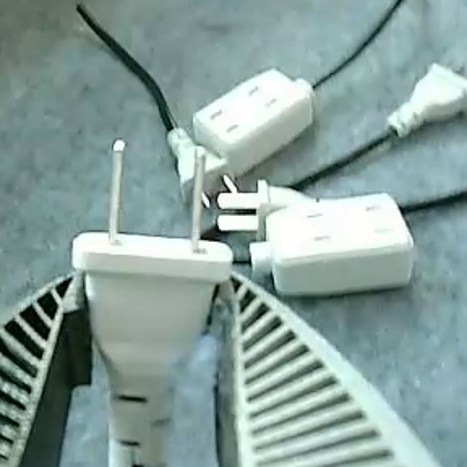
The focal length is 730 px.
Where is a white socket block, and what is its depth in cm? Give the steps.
Location: (268, 111)
Edges: (236, 88), (276, 149)
Size in pixels = √((276 - 236)² + (149 - 88)²) = 73 px
True size ≈ 3.4 cm
Depth = focal length · true size / size in pixels = 730 · 3.4 / 73 = 34.0 cm
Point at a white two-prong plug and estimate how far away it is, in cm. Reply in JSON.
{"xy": [149, 286], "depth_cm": 11.3}
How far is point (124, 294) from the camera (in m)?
0.113
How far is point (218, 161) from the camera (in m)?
0.317
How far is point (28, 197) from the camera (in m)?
0.344
